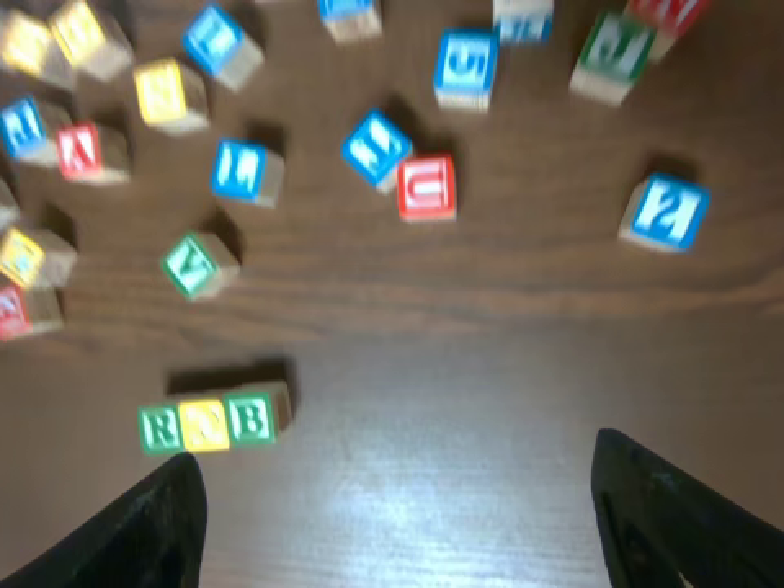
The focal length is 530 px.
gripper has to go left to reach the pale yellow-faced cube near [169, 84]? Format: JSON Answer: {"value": true}
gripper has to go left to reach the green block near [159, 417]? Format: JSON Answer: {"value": true}
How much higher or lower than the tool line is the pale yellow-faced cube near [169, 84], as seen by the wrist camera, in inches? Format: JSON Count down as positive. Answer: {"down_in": -2.1}
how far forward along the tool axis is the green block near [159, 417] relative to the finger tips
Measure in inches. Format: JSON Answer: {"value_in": 7.6}
